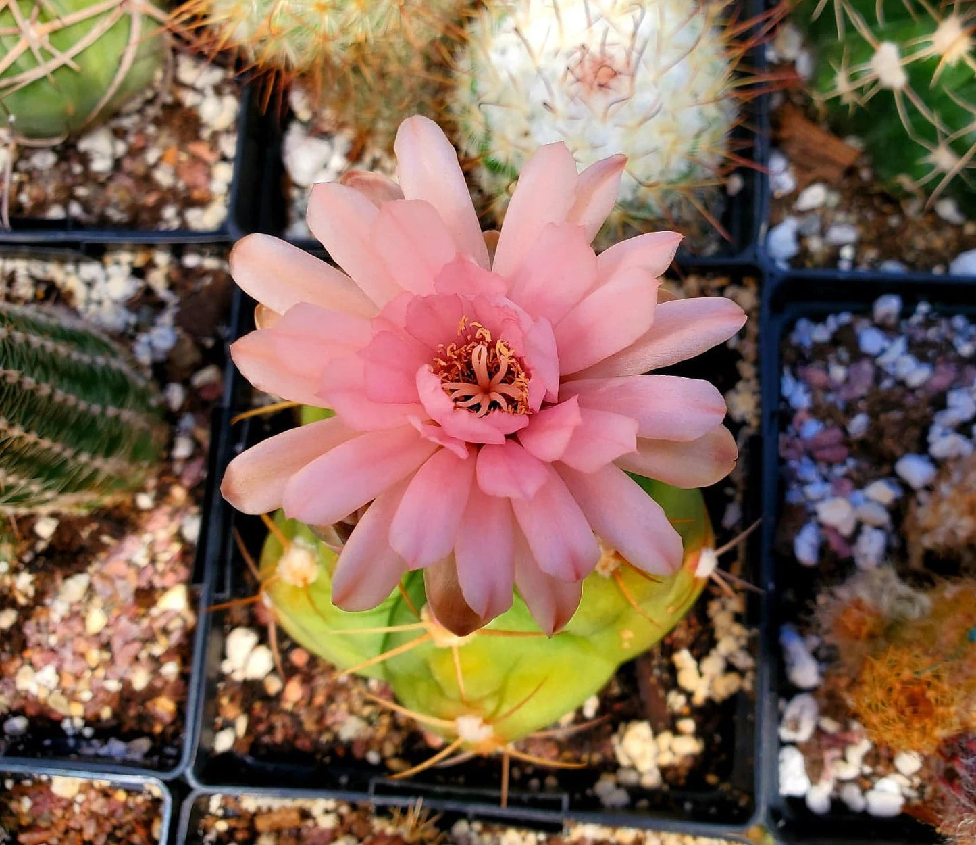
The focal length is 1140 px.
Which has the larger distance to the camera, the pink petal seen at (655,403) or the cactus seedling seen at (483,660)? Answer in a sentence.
Checking the pink petal seen at (655,403) against the cactus seedling seen at (483,660), the farther from the camera turns out to be the cactus seedling.
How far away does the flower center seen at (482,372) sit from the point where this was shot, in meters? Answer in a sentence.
The flower center seen at (482,372) appears at a camera distance of 0.129m.
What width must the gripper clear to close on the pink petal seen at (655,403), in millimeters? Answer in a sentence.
The span of the pink petal seen at (655,403) from edge to edge is 6mm.
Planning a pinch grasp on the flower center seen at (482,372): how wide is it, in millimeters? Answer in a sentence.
The width of the flower center seen at (482,372) is 12mm.
